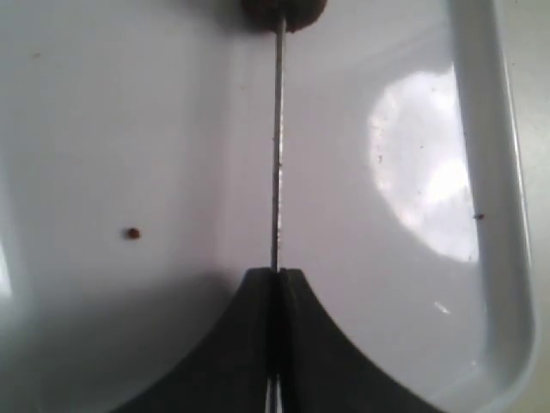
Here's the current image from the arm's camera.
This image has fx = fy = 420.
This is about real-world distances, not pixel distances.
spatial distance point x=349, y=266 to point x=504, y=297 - 0.081 m.
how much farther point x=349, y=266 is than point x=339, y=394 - 0.083 m.
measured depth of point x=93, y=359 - 0.109 m.
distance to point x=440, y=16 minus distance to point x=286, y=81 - 0.031 m.
